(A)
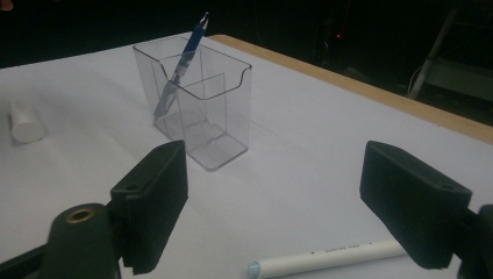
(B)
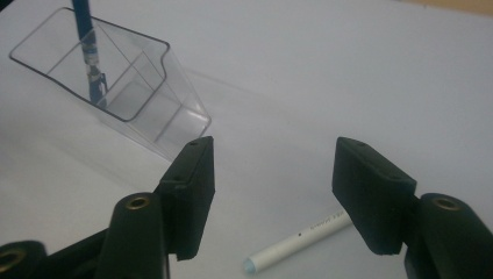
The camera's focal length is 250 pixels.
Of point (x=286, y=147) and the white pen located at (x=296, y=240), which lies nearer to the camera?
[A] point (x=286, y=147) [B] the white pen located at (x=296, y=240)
[B]

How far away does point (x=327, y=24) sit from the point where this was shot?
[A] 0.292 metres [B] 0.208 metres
[A]

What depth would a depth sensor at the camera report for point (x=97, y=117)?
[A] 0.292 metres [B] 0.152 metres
[A]

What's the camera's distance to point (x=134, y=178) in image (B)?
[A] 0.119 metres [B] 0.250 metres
[B]

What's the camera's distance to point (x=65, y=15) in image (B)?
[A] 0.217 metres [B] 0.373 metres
[A]

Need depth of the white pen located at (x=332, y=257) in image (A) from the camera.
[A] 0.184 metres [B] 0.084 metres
[A]

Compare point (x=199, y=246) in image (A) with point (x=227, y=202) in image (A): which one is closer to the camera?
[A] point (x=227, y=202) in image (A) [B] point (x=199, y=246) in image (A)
[B]

